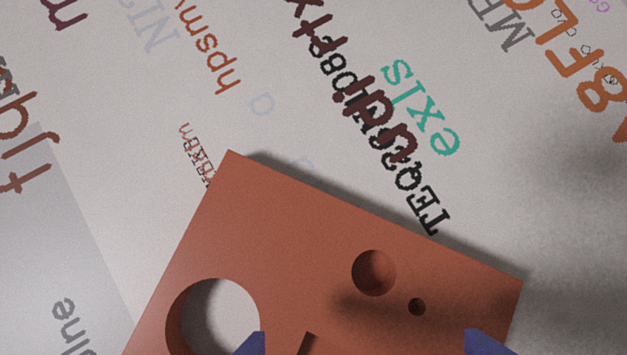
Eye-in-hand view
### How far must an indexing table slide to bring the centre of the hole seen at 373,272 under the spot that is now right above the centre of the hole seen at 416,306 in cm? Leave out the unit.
2.3

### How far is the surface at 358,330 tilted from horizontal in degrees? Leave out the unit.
0

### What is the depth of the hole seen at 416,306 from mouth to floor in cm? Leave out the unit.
0.8

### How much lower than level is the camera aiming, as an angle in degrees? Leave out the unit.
79

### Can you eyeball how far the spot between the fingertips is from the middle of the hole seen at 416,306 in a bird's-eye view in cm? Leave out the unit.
2.8

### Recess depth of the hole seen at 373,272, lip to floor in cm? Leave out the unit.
1.7

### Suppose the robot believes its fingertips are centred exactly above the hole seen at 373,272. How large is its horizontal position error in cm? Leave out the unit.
2.1

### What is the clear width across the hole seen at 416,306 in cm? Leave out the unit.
0.8

